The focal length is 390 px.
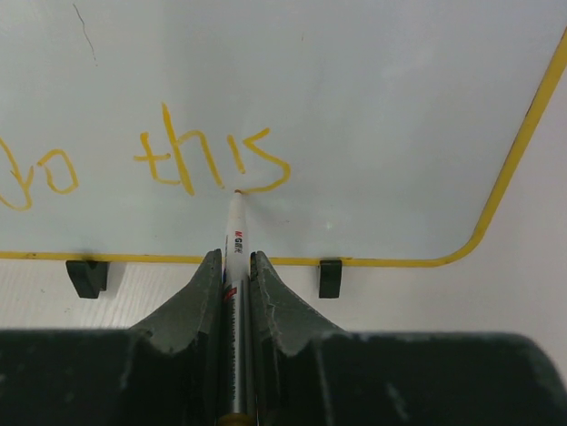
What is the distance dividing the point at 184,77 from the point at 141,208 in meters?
0.086

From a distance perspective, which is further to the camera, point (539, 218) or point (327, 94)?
point (539, 218)

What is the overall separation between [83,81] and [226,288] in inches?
4.96

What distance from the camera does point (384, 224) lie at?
0.230 metres

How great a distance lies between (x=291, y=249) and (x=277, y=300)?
14.7 cm

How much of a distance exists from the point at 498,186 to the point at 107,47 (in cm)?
20.3

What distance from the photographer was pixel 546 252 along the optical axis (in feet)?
0.933

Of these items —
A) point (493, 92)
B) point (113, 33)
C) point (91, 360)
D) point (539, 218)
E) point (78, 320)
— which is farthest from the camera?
point (539, 218)

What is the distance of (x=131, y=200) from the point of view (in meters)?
0.219

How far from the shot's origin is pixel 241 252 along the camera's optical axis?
5.60 inches

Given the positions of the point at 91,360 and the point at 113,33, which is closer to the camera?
the point at 91,360

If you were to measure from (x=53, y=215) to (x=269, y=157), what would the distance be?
0.456ft

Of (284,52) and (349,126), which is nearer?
(284,52)

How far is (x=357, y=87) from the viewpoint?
17.9 centimetres

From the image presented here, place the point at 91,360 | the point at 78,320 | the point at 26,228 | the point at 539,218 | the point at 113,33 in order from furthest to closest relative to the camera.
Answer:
the point at 539,218
the point at 78,320
the point at 26,228
the point at 113,33
the point at 91,360

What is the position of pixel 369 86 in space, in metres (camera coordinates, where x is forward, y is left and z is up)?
(0.178, -0.037, 0.056)

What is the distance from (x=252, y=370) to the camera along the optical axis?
92mm

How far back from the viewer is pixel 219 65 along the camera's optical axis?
0.559 ft

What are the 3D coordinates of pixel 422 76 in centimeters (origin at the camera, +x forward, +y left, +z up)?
(17.6, -6.0, 5.9)

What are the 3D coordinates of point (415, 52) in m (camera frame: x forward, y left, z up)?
(0.169, -0.054, 0.067)

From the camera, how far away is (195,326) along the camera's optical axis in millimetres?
78

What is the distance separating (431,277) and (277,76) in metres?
0.177

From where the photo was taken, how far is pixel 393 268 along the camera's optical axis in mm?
276
